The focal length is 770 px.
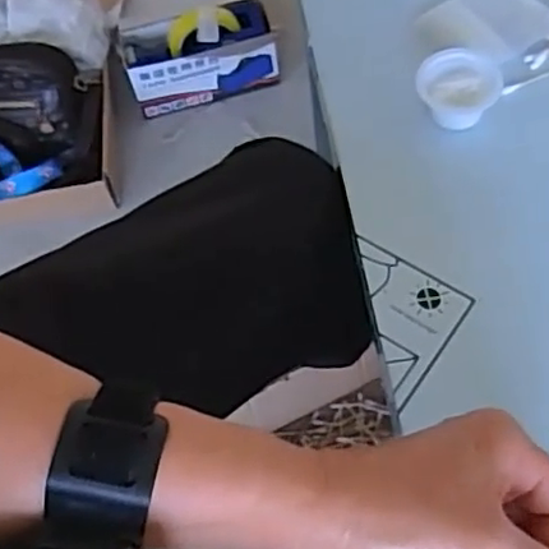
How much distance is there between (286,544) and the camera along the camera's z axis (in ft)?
0.917

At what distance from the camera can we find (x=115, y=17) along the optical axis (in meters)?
1.125

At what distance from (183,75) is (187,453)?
876 mm

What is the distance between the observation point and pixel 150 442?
0.272 meters

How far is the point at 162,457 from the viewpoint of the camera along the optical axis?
0.271m

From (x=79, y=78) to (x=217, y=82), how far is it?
0.618 feet

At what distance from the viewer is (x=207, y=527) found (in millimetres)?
282

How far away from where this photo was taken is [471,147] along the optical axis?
500 mm

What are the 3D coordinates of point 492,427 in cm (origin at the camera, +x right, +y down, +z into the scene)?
(8.6, 6.0, 29.7)

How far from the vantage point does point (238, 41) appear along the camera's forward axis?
105.8cm

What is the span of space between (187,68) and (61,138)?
7.64 inches

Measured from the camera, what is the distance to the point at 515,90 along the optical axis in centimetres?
51.4

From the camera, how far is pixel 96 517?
0.268m

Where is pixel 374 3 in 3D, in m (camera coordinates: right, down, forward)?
(0.075, -0.201, 0.568)

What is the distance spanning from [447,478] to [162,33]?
92.7 centimetres

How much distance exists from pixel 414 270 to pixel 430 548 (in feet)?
0.726

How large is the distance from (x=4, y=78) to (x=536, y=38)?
27.67 inches

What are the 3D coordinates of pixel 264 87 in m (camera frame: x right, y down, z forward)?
(-0.013, -0.273, 1.127)
